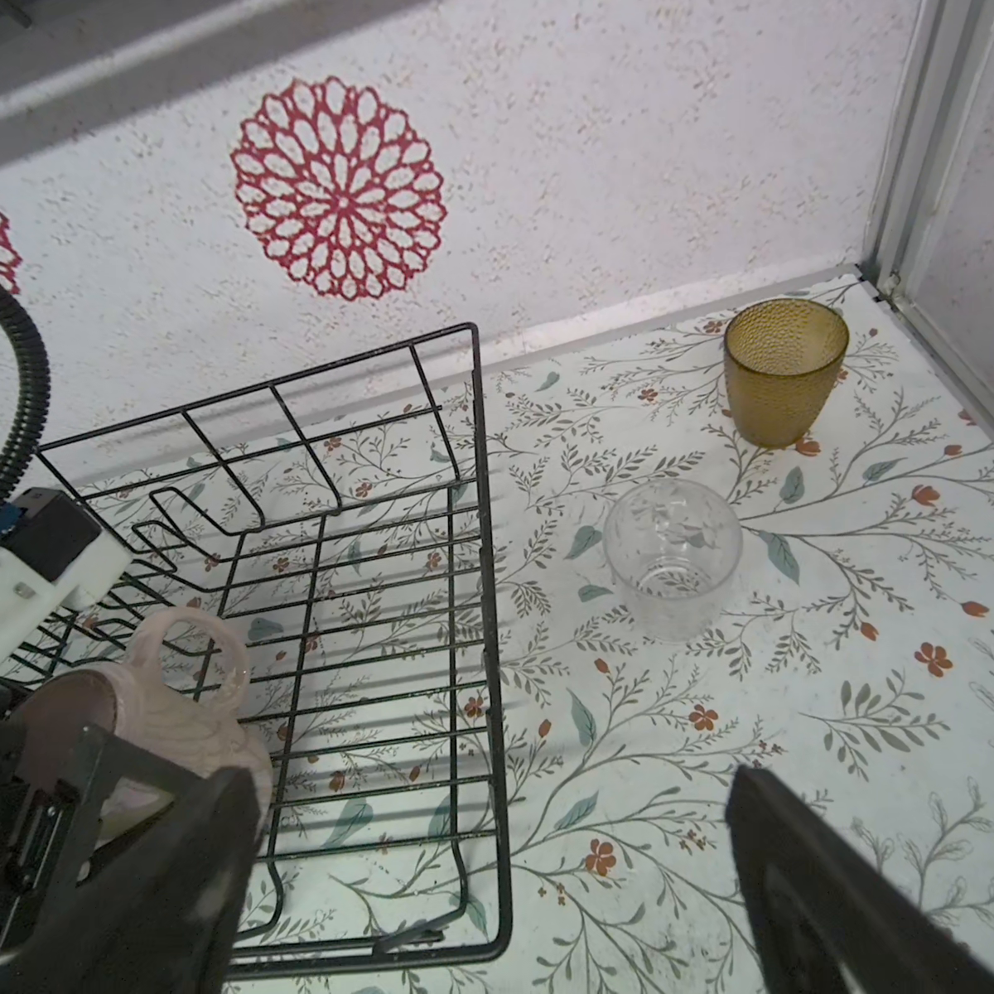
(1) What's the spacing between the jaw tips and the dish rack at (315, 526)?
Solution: That's about 42.1 centimeters.
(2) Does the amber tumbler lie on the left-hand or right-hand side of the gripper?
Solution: Confirmed: right.
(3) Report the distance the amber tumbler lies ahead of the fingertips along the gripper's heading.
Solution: Still 33.6 centimeters.
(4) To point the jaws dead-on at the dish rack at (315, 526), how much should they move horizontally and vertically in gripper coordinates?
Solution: Shift 15.2 centimeters to the left and 16.2 centimeters down.
